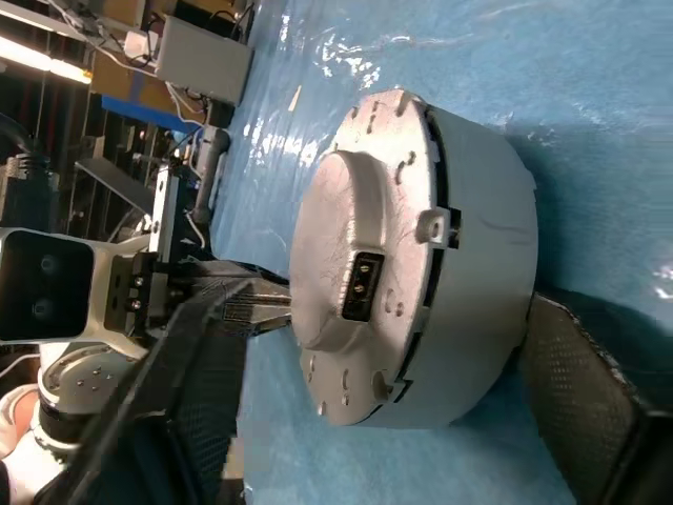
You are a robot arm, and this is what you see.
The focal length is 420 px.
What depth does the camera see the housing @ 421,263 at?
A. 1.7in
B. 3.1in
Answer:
B
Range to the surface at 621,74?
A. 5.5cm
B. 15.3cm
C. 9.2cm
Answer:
C
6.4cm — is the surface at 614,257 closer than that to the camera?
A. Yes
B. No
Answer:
B
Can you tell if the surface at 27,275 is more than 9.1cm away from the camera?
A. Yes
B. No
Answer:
A
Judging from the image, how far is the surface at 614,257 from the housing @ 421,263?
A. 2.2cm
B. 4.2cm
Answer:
B
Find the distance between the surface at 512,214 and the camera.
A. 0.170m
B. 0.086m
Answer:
B
